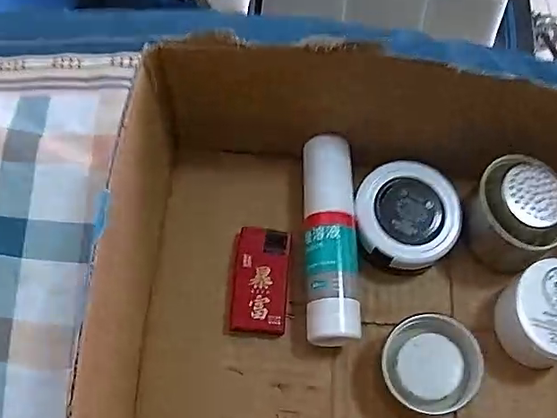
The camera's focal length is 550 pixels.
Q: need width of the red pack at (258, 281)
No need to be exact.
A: 4 cm
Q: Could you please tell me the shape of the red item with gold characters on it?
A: The red item is rectangular.
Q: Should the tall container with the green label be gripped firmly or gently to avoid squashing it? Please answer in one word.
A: Gently
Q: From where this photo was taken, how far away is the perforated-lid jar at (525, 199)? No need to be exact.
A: 32 cm
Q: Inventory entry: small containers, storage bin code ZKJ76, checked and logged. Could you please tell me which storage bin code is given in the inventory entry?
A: The storage bin code given is ZKJ76.
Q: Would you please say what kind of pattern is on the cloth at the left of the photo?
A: A checked pattern
